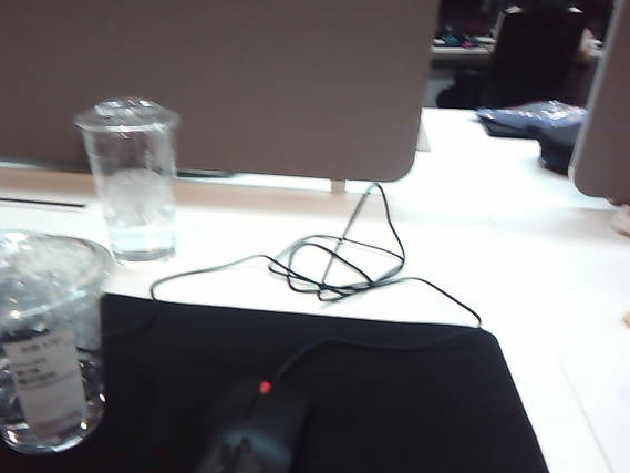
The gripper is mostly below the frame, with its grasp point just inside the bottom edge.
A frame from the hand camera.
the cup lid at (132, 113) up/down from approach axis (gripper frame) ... 4.5 centimeters down.
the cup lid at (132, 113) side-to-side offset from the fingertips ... 13.9 centimeters to the left.
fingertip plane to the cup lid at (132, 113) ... 41.0 centimeters.
